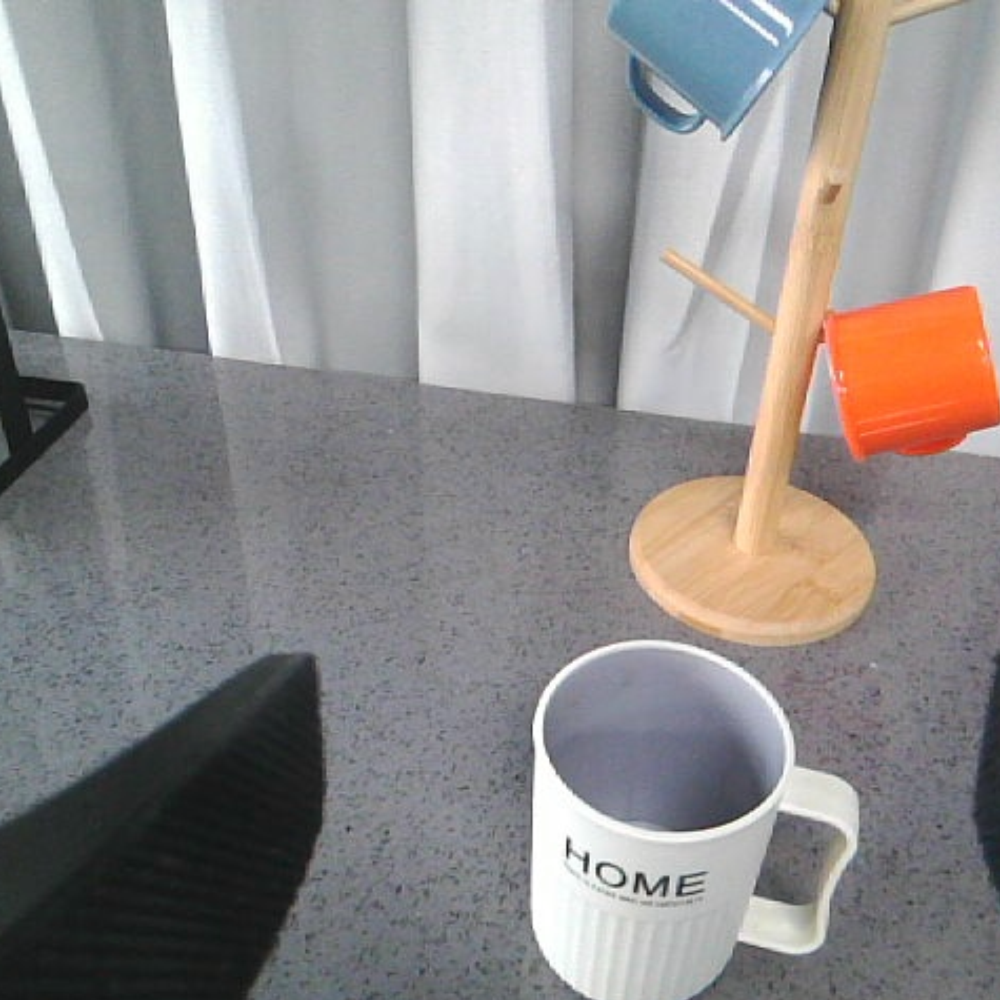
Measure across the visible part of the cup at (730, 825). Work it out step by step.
Real size ≈ 10.1 cm
Edges: (534, 822), (856, 827)
Size in pixels = √((856 - 534)² + (827 - 822)²) = 322 px
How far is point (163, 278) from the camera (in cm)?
70.0
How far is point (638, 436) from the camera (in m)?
0.658
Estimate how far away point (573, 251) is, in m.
0.649
